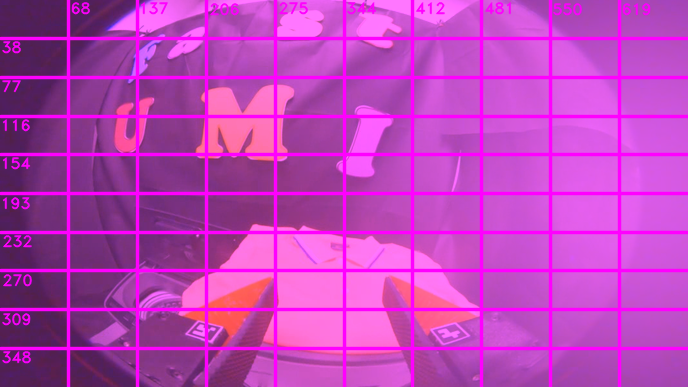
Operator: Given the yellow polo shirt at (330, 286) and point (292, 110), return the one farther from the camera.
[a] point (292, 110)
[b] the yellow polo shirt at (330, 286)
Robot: a
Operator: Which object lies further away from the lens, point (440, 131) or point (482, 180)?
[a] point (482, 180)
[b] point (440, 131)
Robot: b
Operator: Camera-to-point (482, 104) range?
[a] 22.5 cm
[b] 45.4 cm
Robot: b
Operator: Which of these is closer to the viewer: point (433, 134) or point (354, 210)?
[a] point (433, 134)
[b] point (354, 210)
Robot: a
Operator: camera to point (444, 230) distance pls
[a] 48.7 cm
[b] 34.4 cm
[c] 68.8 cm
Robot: c
